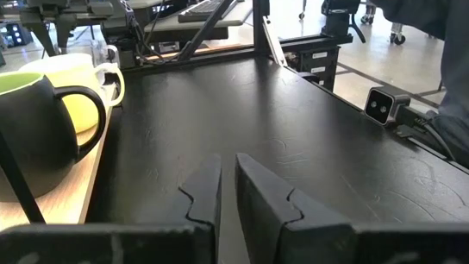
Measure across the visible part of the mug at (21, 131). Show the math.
Physical span ≈ 13.0 cm
Opposite edges: (3, 73), (42, 193)
Apparent span = sqrt((42 - 3)^2 + (193 - 73)^2) = 126 px
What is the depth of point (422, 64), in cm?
285.9
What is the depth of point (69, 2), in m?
0.380
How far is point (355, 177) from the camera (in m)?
0.325
